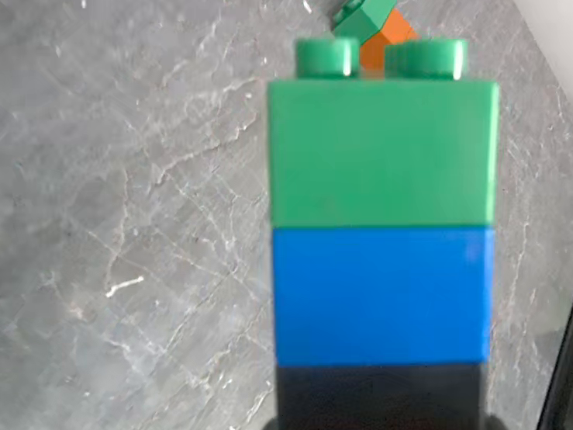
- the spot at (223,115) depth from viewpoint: 0.282 m
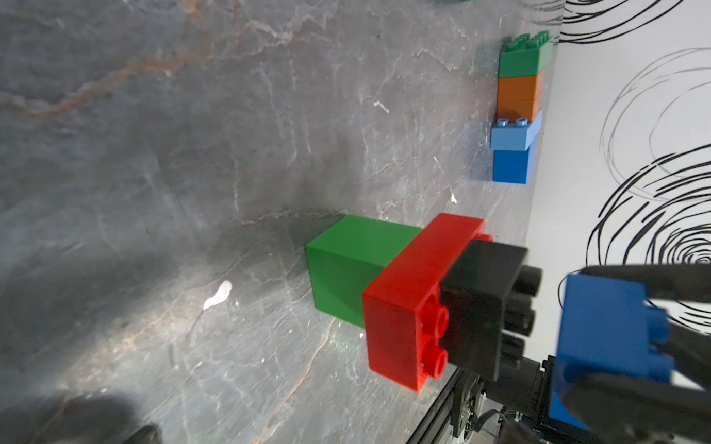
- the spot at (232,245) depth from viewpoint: 0.111 m
